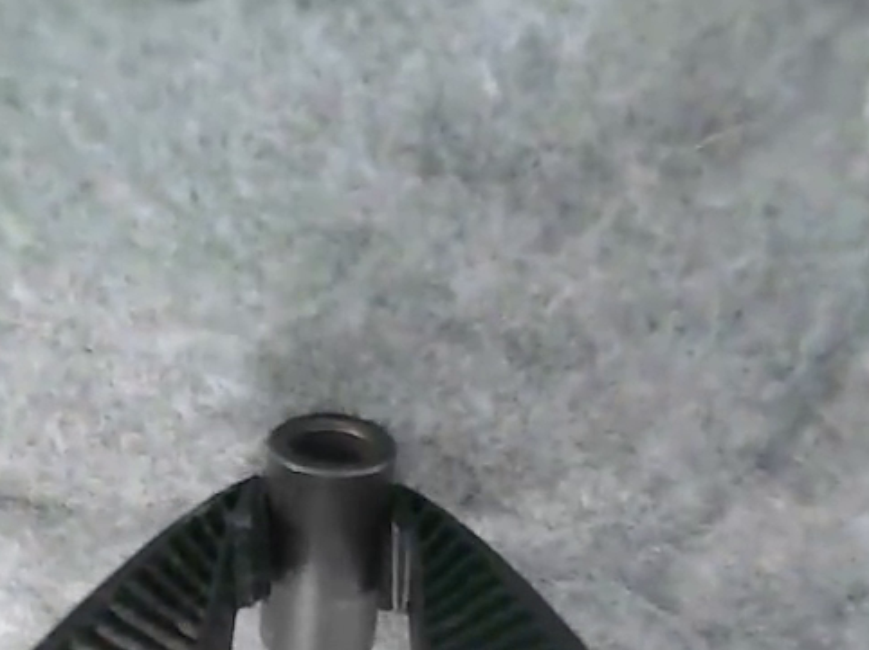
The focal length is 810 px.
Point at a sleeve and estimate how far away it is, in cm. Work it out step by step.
Location: (327, 469)
Opposite edges: (265, 537), (386, 547)
Size in the image = sqrt((386 - 265)^2 + (547 - 537)^2) = 121 px
Actual size: about 1.7 cm
Depth = focal length * actual size / size in the image = 810 * 1.7 / 121 = 11.4 cm
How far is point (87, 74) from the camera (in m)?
0.10
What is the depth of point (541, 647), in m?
0.09
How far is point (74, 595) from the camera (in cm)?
13.2
